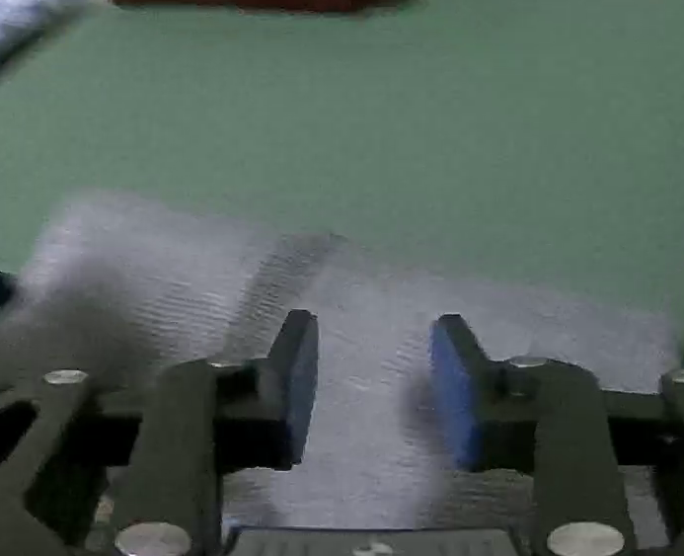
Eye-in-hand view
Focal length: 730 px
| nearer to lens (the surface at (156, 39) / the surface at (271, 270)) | surface at (271, 270) |
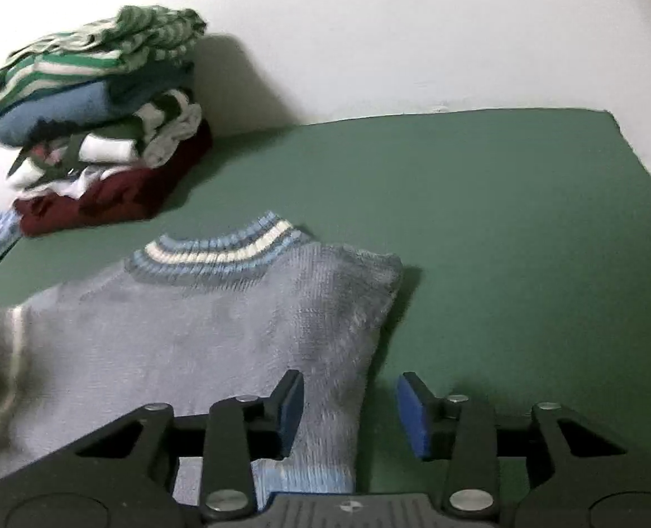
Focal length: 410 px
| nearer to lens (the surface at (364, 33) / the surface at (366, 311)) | surface at (366, 311) |
